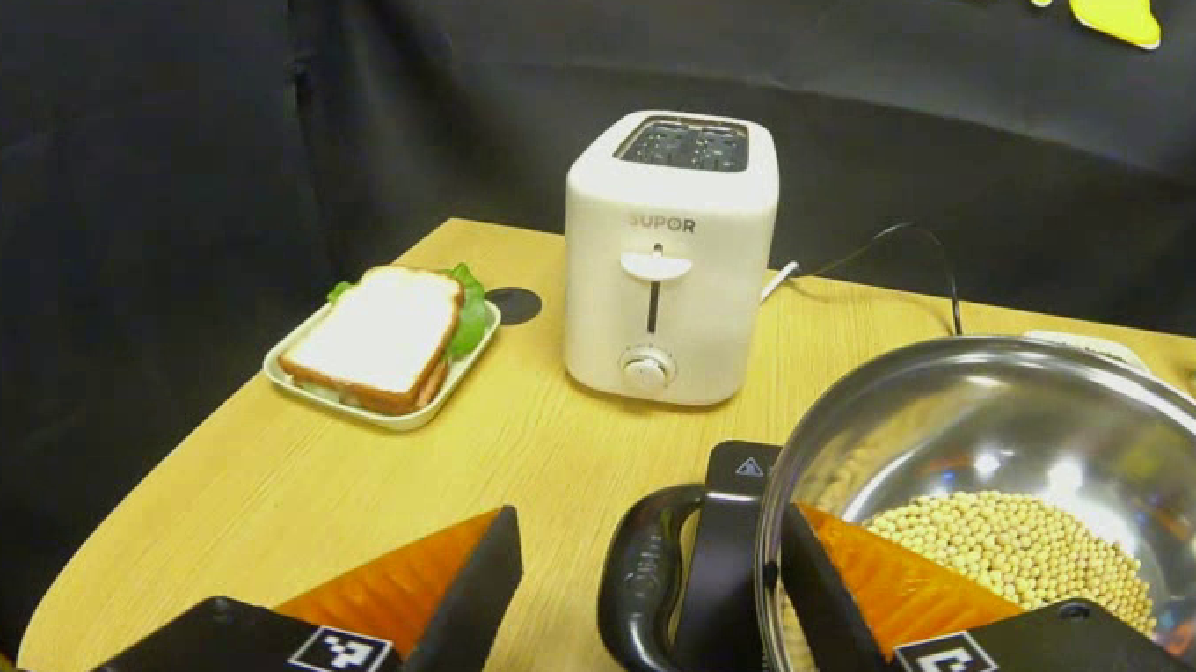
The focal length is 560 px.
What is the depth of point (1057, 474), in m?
0.22
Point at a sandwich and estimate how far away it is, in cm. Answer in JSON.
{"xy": [368, 354], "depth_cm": 29.8}
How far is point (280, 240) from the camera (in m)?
0.55
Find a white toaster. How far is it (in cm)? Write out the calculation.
Location: (672, 182)
Edge pixels: (567, 243), (765, 269)
Size in the image = sqrt((765 - 567)^2 + (269 - 243)^2) = 200 px
Physical size: about 10.7 cm
Depth = focal length * physical size / size in the image = 560 * 10.7 / 200 = 30.0 cm
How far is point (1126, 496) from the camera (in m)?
0.20
